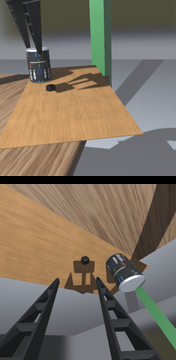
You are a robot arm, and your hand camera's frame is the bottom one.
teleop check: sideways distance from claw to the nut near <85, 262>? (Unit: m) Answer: Should be 0.020 m right.
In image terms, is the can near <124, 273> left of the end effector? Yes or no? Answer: No.
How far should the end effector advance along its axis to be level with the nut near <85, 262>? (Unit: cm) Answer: That'd be 13.2 cm.
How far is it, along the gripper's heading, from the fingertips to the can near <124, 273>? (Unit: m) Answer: 0.059 m from the fingertips.
